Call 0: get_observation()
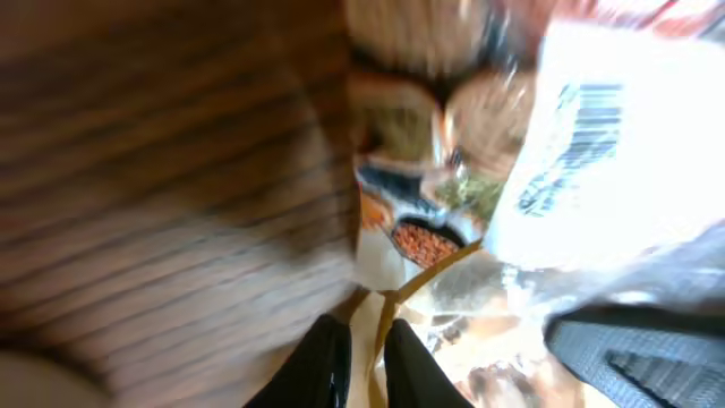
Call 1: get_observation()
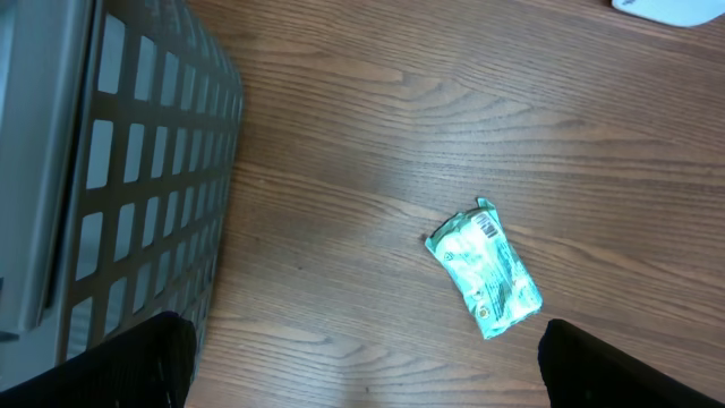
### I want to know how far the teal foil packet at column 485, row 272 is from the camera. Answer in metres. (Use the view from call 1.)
0.359

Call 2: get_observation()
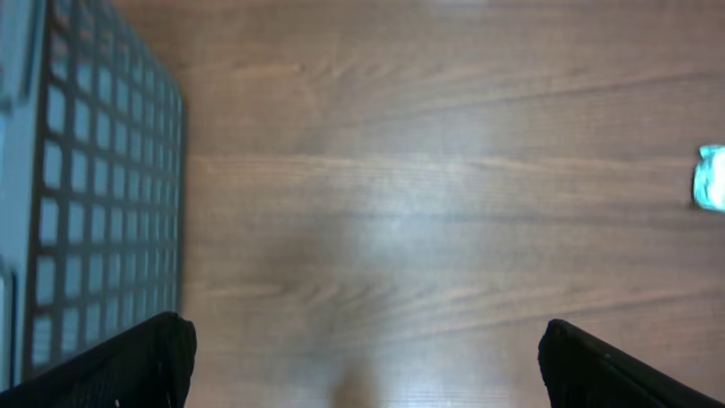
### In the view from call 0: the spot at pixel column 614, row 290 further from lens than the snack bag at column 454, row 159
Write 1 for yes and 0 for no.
1

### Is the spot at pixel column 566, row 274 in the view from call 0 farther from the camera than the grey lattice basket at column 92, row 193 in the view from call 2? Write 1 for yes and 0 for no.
0

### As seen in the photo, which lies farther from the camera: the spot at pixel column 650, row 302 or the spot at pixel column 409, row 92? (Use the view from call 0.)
spot at pixel column 650, row 302

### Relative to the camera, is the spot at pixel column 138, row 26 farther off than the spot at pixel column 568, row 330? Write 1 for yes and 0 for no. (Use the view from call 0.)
0

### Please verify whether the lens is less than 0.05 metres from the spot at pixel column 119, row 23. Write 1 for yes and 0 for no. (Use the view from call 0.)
0

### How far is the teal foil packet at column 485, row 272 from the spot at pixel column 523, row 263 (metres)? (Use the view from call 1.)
0.055

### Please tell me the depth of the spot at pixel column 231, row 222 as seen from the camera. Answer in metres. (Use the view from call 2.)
0.463

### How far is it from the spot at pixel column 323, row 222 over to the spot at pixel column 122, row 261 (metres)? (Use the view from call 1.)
0.224

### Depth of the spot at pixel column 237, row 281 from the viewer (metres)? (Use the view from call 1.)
0.390

